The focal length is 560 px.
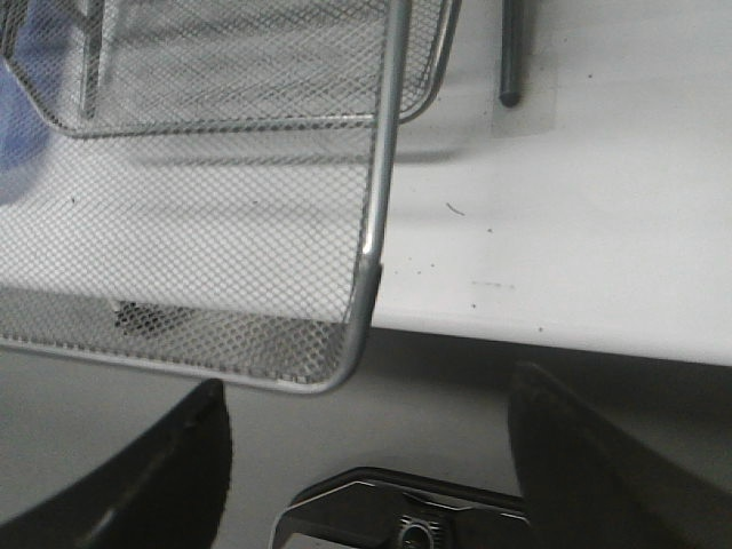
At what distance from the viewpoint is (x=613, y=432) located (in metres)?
0.084

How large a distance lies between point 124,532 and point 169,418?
28 millimetres

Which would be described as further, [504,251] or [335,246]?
[335,246]

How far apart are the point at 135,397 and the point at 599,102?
4.011 ft

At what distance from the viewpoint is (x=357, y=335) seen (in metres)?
0.169

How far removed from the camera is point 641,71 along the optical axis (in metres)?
0.264

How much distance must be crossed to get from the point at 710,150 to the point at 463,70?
4.80 inches

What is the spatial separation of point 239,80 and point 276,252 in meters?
0.112

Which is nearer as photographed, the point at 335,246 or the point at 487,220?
the point at 487,220

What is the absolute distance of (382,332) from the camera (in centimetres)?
30.3

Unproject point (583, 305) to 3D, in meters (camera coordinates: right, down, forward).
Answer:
(0.099, 0.020, 0.253)

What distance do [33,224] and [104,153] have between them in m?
0.074

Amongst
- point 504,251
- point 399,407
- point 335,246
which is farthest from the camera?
point 399,407

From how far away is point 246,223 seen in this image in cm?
33.0

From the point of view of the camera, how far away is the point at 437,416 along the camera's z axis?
0.966 meters

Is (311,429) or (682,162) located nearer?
(682,162)

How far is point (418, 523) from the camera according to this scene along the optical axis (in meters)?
0.852

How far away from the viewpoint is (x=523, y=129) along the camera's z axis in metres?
0.279

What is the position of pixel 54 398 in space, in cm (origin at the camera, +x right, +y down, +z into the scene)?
(-72.2, 32.2, 133.3)

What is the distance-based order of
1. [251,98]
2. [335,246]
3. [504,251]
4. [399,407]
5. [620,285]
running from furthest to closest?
1. [399,407]
2. [251,98]
3. [335,246]
4. [504,251]
5. [620,285]

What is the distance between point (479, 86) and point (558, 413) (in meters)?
0.234

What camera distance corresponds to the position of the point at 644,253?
0.813 feet

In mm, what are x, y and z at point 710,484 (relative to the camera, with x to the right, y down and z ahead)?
(44, 28, 72)
